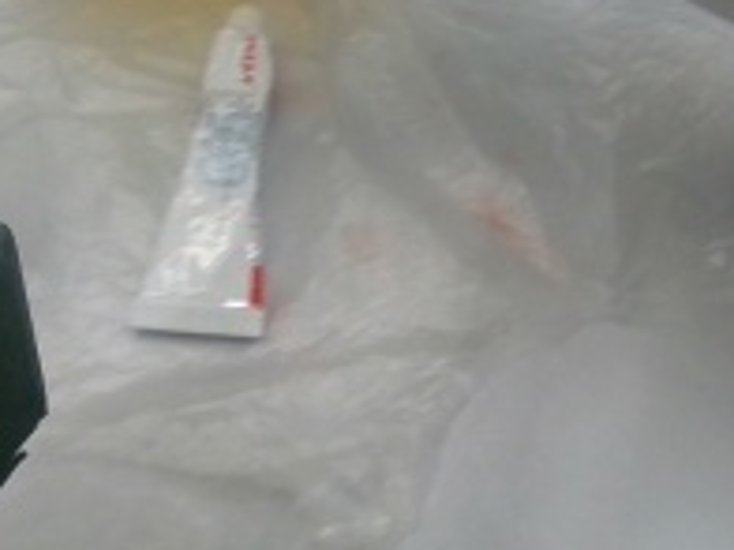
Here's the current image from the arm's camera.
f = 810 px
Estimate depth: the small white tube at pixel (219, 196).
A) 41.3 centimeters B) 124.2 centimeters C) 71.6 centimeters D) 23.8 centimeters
D) 23.8 centimeters
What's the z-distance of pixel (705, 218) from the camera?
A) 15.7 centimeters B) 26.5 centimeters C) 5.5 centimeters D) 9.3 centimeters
B) 26.5 centimeters
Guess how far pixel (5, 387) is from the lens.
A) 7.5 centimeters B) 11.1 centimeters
A) 7.5 centimeters
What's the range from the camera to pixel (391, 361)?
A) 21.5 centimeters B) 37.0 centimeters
A) 21.5 centimeters
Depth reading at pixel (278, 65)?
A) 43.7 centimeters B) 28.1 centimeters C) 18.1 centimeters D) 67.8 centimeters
B) 28.1 centimeters
